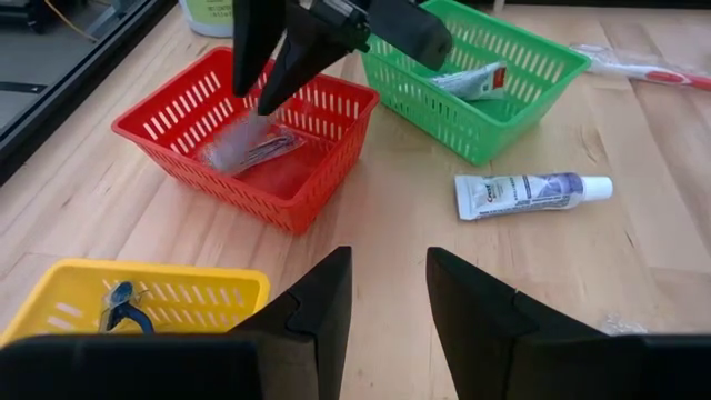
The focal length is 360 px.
Input: The spot at (63, 321) vs the spot at (183, 98), which is nearer the lens?
Output: the spot at (63, 321)
Input: What's the z-distance of the spot at (94, 35) from the camera in meters?
Output: 2.122 metres
Input: How far do you reckon the spot at (63, 321) is from the spot at (291, 110) in meters?
Output: 0.205 metres
Input: Let me know the depth of the spot at (461, 129). Measure in meters.
Output: 0.269 metres
